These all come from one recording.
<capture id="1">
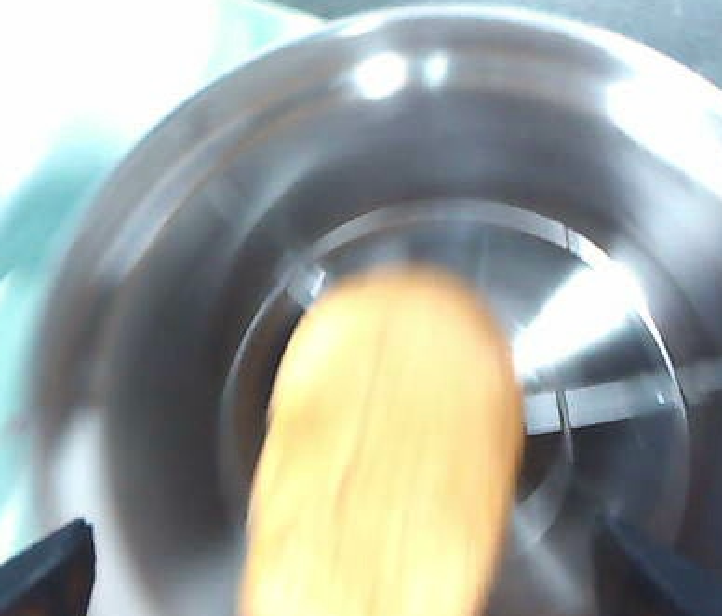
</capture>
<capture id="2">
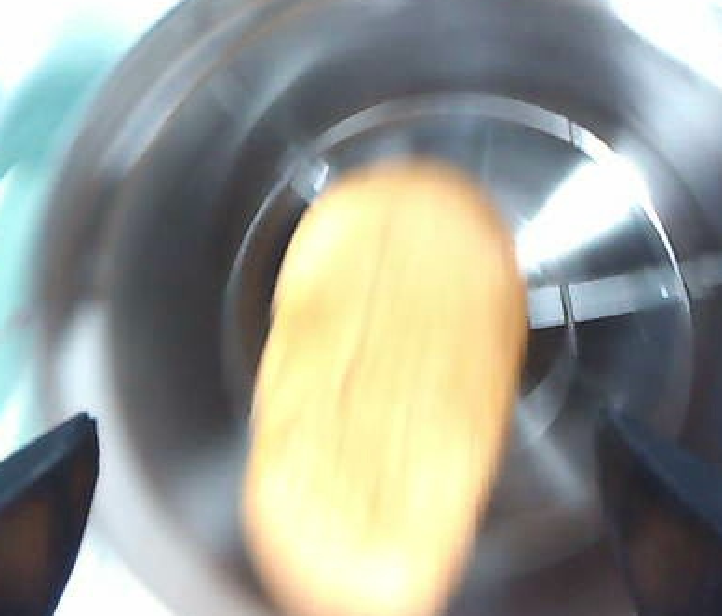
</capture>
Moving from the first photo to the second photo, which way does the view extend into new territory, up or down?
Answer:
down
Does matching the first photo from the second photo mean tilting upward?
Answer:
yes
